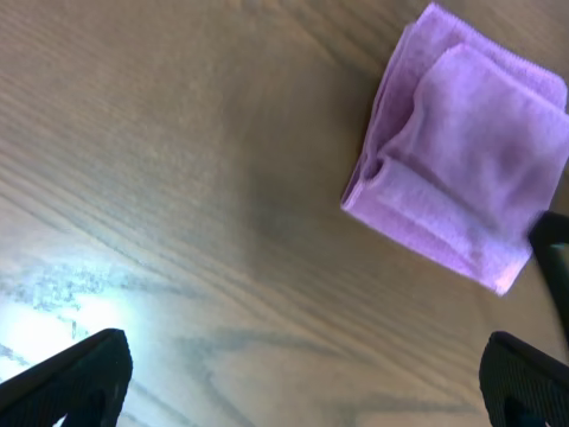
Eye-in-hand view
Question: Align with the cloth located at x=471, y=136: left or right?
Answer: right

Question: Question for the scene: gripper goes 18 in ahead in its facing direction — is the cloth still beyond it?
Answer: no

